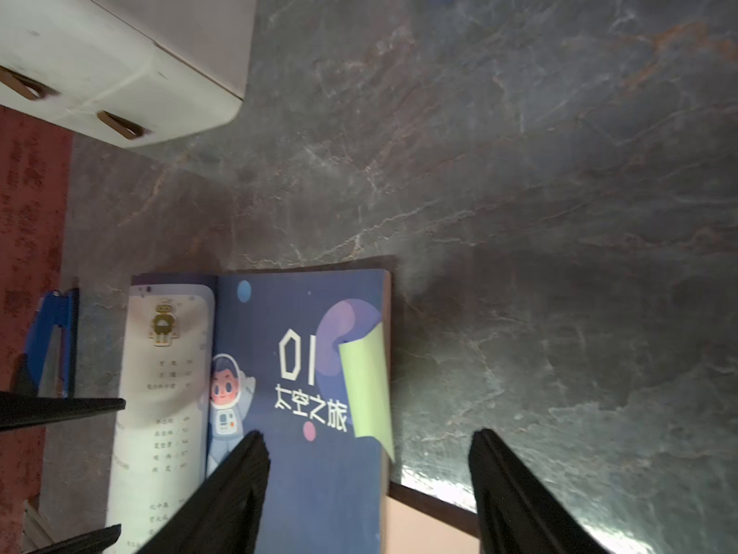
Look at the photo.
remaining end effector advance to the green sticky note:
8 cm
